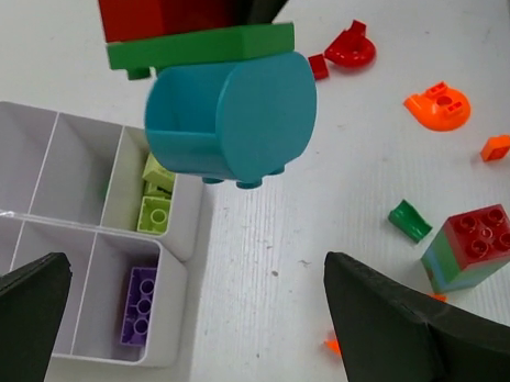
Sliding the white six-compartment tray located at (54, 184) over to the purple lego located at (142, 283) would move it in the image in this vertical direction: down.
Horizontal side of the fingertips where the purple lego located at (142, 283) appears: left
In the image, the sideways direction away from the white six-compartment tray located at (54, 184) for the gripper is right.
